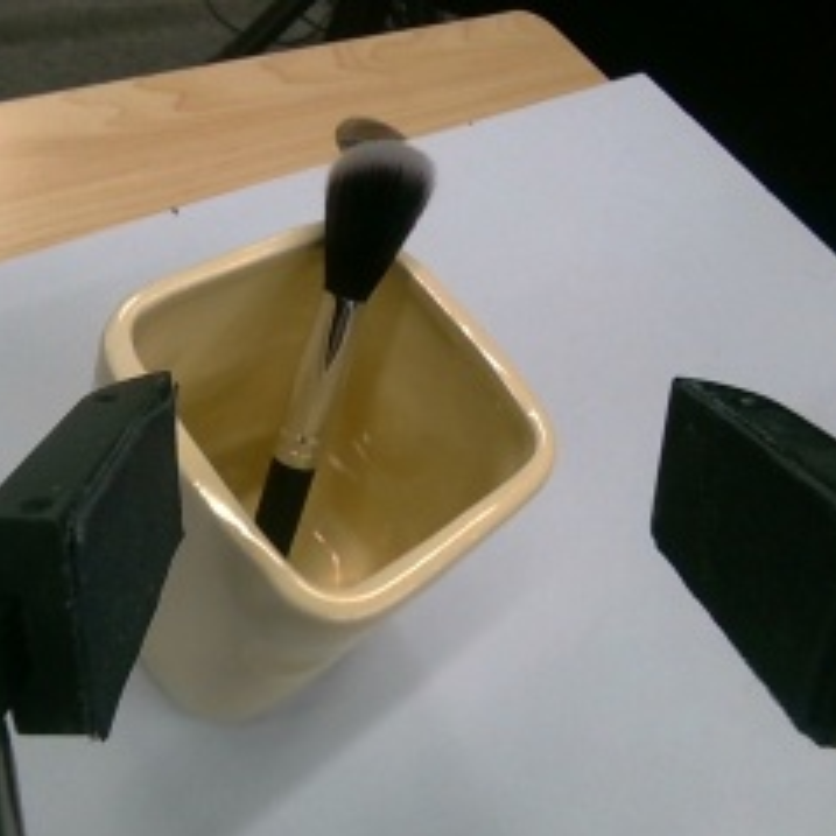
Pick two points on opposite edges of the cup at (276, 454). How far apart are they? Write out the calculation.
True span ≈ 7.9 cm
Opposite edges: (143, 291), (397, 603)
Span in the image = sqrt((397 - 143)^2 + (603 - 291)^2) = 402 px
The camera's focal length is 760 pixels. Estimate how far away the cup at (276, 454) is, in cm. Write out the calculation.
Distance = focal length * true span / span in the image = 760 * 7.9 / 402 = 14.9 cm
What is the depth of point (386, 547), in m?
0.24
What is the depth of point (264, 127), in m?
0.40
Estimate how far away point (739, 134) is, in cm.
76.0
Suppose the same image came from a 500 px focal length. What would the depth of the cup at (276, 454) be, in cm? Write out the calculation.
Distance = focal length * true span / span in the image = 500 * 7.9 / 402 = 9.8 cm
